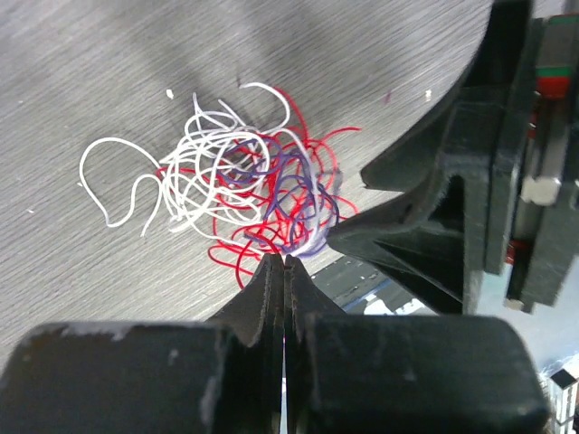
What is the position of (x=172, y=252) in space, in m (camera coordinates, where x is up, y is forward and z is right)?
(-0.025, 0.266, -0.089)

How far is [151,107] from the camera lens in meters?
0.213

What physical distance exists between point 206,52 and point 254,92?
37mm

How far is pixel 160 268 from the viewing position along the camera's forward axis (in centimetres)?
26.9

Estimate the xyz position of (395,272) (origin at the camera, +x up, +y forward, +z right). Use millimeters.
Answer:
(-27, 178, 53)

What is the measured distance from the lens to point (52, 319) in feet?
0.859

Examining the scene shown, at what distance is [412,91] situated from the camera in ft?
0.860

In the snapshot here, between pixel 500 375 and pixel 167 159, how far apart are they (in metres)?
0.229

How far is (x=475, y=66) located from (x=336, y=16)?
126 mm

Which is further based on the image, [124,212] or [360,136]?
[360,136]

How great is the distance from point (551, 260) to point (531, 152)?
4.3 cm

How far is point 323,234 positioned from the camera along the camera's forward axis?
0.296 m

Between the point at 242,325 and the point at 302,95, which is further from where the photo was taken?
the point at 302,95

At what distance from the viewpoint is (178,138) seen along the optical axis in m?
0.227

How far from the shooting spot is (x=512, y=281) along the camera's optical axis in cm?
13.2

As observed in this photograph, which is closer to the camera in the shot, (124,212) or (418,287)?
(418,287)

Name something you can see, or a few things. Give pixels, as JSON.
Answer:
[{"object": "cables", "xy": [254, 190]}]

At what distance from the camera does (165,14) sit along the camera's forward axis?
19.2 centimetres
